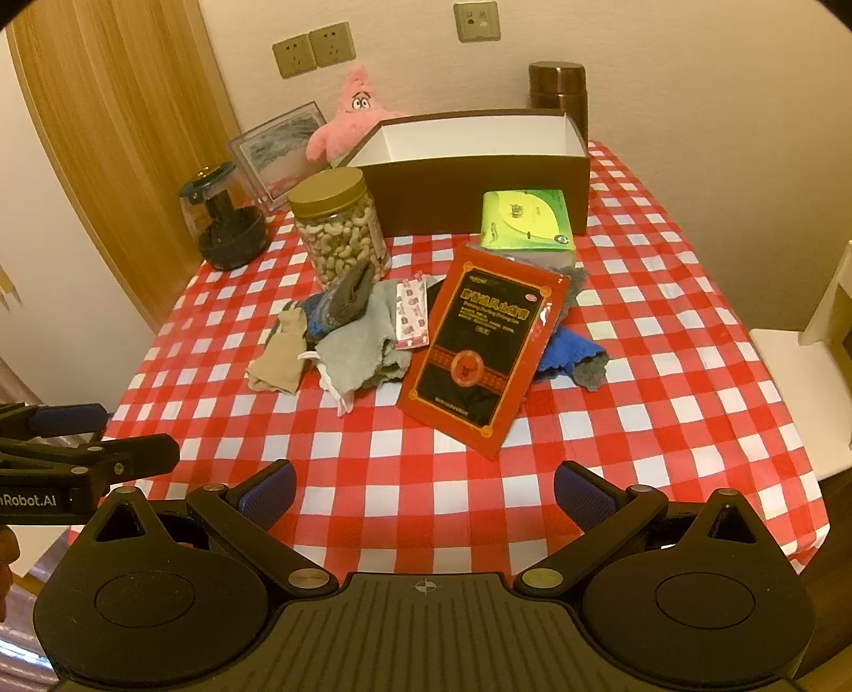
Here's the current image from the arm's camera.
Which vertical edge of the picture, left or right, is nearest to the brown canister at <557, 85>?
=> Right
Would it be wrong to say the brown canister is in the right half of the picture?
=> No
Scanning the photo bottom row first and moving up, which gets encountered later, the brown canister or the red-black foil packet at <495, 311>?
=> The brown canister
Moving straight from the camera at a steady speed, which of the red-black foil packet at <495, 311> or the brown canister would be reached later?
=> The brown canister
